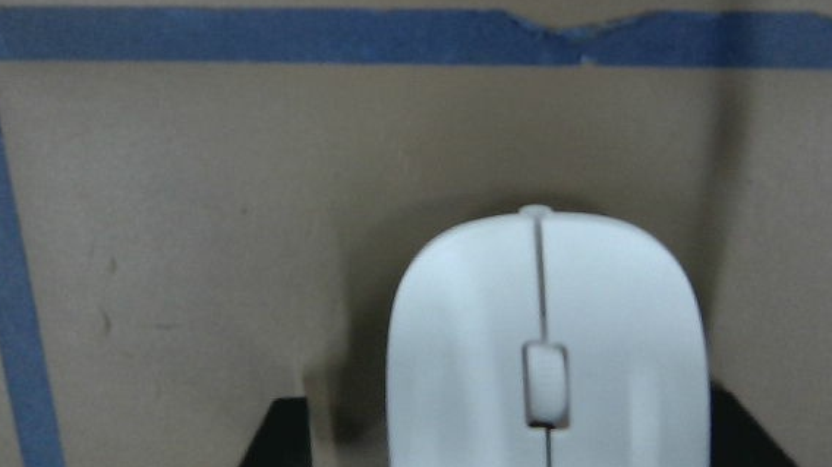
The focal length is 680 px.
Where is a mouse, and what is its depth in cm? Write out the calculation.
Position in the image: (548, 372)
Endpoints: (387, 362), (705, 362)
Span in pixels = 705 - 387 = 318 px
Real span ≈ 5.6 cm
Depth = focal length · real span / span in pixels = 680 · 5.6 / 318 = 12.0 cm
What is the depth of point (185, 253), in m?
0.14
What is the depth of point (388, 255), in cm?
13.7
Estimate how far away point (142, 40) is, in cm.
12.6
